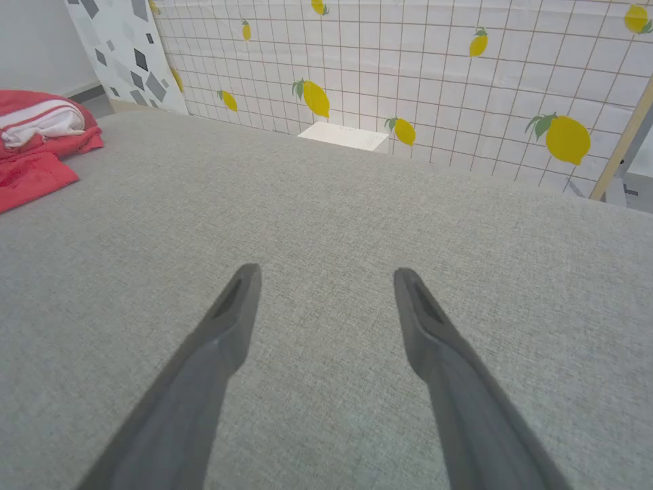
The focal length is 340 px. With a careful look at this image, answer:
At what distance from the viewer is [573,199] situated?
10.59 inches

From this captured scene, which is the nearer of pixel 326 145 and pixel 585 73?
pixel 326 145

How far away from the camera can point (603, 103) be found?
0.594 metres

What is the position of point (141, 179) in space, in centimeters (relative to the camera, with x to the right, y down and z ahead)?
(-17.6, -6.3, 31.3)

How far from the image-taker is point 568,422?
14.1cm

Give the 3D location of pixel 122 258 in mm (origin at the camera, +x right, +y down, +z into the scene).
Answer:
(-142, 9, 230)

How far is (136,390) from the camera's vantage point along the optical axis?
16.0 centimetres

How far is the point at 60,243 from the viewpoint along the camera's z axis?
248 mm

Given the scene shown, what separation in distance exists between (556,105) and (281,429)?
75.2 centimetres

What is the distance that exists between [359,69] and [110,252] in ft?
2.398

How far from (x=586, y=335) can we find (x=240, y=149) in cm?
32.6

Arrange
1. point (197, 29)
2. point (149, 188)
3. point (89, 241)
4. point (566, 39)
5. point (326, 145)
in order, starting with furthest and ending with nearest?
1. point (197, 29)
2. point (566, 39)
3. point (326, 145)
4. point (149, 188)
5. point (89, 241)

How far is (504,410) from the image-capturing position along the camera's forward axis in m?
0.062

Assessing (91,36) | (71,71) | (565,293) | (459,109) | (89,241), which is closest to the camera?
(565,293)

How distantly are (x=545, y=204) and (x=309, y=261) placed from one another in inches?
7.57

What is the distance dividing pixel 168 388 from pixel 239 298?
0.032 m

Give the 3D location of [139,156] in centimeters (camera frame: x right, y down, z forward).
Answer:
(-20.2, -9.6, 35.4)

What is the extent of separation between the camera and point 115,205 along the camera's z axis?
0.920 ft

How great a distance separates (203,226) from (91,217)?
0.106m

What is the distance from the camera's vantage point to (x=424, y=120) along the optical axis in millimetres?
782

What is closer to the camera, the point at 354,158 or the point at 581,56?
the point at 354,158

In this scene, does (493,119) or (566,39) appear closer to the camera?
(566,39)

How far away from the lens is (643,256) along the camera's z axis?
215mm
